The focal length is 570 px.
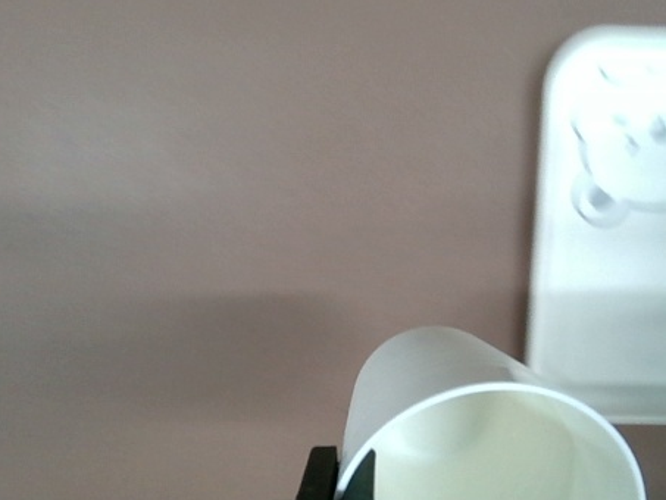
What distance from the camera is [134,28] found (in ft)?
1.10

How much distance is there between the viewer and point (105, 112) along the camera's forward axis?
13.42 inches

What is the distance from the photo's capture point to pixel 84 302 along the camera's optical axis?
0.35 metres

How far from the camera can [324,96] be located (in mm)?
330

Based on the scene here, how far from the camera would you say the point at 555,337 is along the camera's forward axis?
33.0 cm

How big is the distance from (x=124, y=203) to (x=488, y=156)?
0.21m

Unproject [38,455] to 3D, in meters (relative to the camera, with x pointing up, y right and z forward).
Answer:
(-0.131, -0.186, 0.367)

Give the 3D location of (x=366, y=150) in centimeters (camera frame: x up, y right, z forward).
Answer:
(5.7, 2.0, 33.1)

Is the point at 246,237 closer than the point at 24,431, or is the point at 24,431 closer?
the point at 246,237

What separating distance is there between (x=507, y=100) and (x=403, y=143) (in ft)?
0.21

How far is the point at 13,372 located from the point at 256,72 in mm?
236

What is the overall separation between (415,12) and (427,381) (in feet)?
0.79

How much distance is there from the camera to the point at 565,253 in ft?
1.07

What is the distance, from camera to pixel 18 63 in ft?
1.12

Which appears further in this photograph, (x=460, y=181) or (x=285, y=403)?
(x=285, y=403)

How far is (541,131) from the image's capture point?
0.32 meters

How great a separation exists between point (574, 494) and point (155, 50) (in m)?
0.31

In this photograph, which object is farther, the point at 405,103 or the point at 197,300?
the point at 197,300

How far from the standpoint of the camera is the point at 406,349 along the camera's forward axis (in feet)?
0.66

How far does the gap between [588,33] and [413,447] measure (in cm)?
24.7

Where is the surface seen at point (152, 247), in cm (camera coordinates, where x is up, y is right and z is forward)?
(0.1, -10.7, 34.7)
